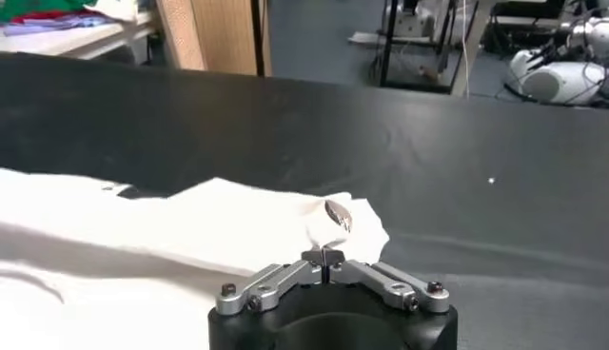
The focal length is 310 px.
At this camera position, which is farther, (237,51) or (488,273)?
(237,51)

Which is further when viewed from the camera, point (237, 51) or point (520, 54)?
point (520, 54)

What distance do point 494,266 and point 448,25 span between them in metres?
3.35

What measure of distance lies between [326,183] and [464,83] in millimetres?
1457

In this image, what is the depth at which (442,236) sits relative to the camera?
29.4cm

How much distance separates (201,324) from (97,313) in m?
0.09

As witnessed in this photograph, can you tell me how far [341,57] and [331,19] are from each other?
4.509ft

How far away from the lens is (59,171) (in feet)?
1.22

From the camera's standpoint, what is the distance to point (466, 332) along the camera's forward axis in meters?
0.23

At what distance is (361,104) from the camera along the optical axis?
0.49 metres

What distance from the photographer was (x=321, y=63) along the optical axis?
285.1cm

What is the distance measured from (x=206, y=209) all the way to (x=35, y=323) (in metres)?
0.16

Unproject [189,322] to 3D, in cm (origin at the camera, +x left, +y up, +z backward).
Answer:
(9.0, -11.0, -24.0)

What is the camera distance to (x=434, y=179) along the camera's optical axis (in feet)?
1.17

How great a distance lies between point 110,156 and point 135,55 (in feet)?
8.62

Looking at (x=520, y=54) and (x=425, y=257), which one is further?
(x=520, y=54)

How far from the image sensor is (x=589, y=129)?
43.3 cm

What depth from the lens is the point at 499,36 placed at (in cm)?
314.3

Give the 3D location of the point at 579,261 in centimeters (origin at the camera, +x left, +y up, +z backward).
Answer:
(-23.9, -7.1, -27.2)

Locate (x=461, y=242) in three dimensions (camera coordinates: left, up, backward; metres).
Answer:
(-0.143, -0.058, -0.289)

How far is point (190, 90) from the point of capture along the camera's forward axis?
53.6 cm

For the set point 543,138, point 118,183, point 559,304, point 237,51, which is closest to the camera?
point 559,304

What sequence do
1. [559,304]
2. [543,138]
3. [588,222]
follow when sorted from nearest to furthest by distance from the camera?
1. [559,304]
2. [588,222]
3. [543,138]
